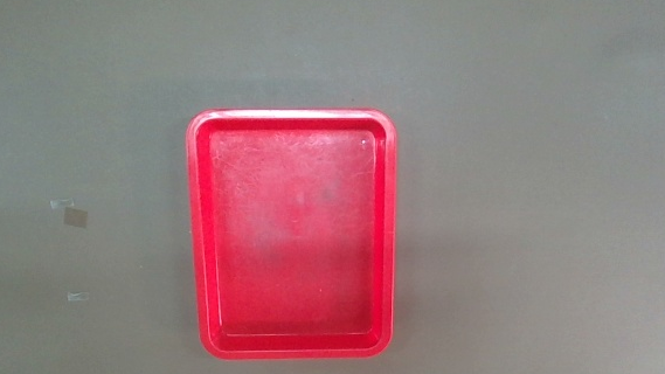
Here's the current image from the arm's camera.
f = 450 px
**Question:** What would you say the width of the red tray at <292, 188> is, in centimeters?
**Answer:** 26.2

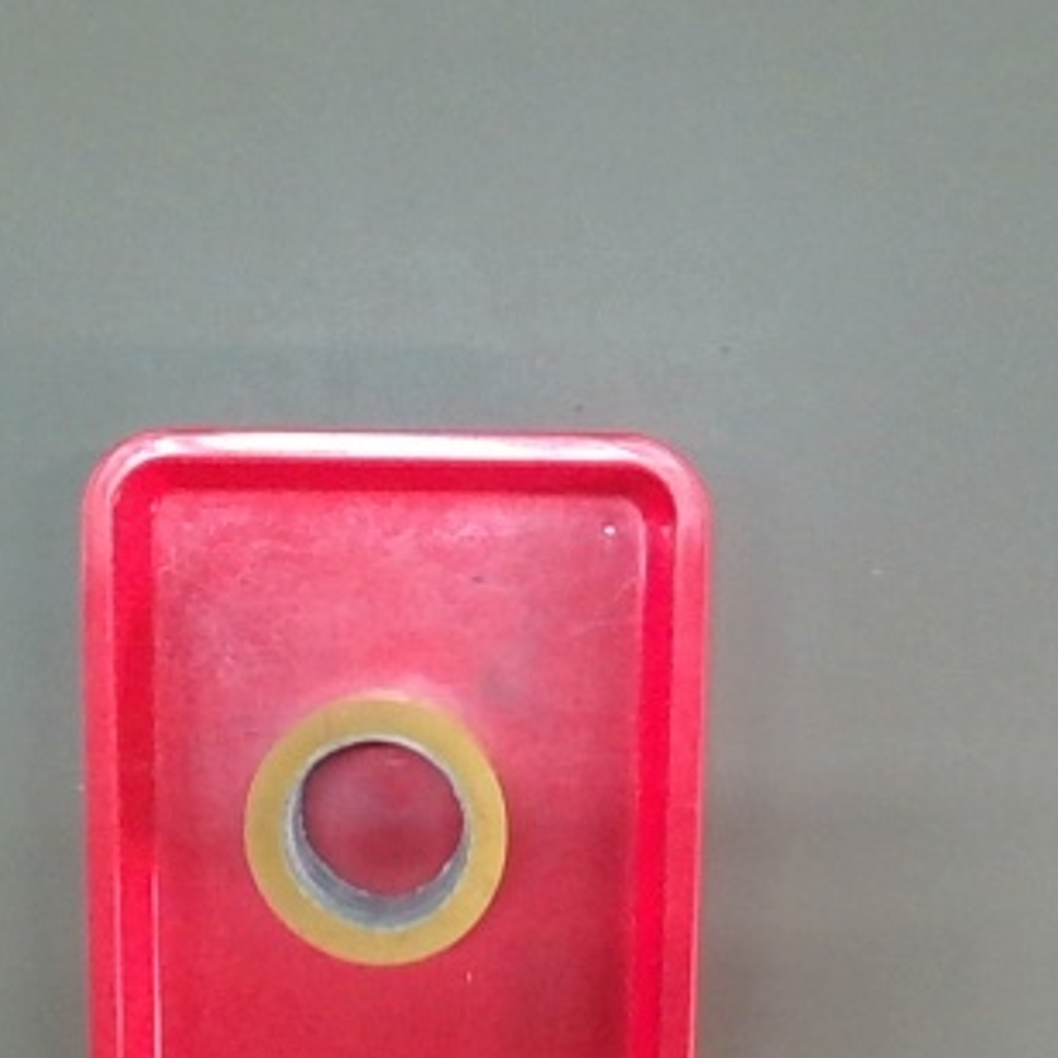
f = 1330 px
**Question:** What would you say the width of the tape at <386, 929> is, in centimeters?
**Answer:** 11.2

